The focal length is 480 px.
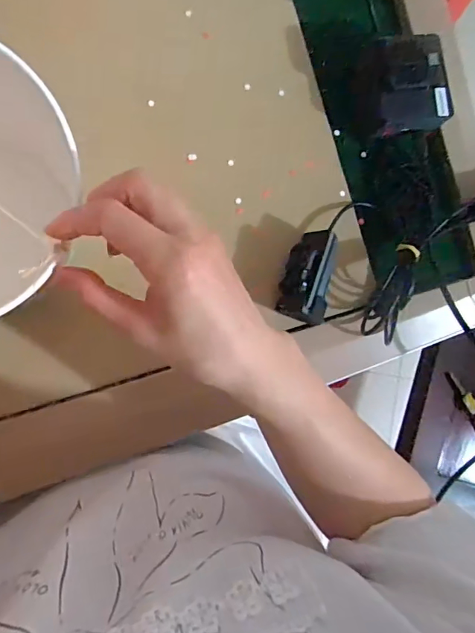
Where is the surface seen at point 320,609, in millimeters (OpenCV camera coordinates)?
(42, 149, 246)

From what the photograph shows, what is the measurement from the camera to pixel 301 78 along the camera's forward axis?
43.5cm

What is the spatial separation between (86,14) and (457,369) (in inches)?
28.11

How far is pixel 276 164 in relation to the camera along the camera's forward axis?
1.417 ft

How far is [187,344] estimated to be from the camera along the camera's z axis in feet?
0.802

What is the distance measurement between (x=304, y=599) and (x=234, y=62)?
0.409 meters

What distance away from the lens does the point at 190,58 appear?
416mm

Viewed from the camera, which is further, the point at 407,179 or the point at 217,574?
the point at 407,179

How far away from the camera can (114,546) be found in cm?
31.7

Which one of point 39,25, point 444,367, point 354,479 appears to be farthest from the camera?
point 444,367

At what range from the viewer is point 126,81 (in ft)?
1.328

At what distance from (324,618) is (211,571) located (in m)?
0.066

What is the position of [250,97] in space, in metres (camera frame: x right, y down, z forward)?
(0.012, -0.194, 0.425)

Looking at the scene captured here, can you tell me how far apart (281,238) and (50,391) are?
232 millimetres

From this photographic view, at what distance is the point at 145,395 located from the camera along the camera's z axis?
16.01 inches

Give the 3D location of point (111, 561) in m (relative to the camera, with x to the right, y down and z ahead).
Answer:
(-0.080, 0.155, 0.306)

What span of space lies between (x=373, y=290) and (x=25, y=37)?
14.24 inches

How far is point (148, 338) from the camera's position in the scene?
0.246 m

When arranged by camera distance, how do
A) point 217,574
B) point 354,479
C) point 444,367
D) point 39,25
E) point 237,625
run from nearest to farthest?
point 237,625 → point 217,574 → point 354,479 → point 39,25 → point 444,367

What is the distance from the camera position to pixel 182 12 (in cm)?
41.8

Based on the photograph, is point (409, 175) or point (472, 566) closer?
point (472, 566)

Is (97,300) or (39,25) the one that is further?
(39,25)

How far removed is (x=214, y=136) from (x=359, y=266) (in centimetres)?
17.3
